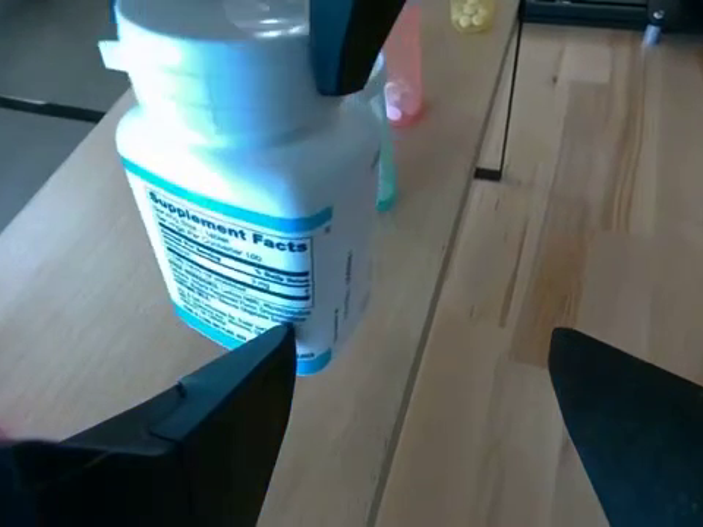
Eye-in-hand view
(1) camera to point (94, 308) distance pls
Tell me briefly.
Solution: Its depth is about 191 millimetres.
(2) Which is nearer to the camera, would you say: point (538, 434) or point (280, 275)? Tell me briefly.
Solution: It's point (280, 275).
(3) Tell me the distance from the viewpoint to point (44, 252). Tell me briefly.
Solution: Estimated at 211 millimetres.
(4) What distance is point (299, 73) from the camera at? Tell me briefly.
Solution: 86 millimetres.
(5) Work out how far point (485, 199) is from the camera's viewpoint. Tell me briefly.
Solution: It's 368 millimetres away.
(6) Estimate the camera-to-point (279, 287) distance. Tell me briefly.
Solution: Somewhere near 109 millimetres.
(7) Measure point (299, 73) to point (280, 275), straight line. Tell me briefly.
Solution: Just about 42 millimetres.
